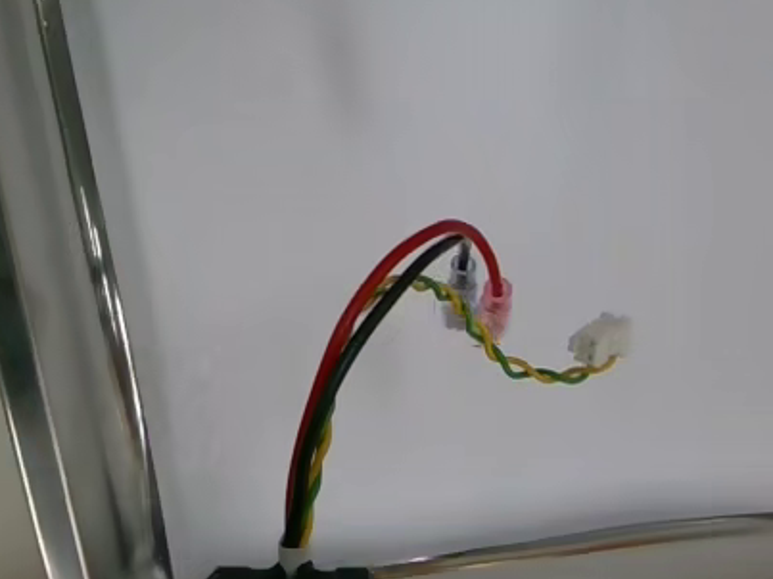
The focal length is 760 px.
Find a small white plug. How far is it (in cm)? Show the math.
Pixel: (605, 340)
Edges: (574, 354), (630, 326)
Size in pixels = sqrt((630 - 574)^2 + (354 - 326)^2) = 63 px
Physical size: about 1.8 cm
Depth = focal length * physical size / size in pixels = 760 * 1.8 / 63 = 21.7 cm
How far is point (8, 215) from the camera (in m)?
0.177
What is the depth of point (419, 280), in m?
0.206
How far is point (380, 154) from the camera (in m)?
0.201
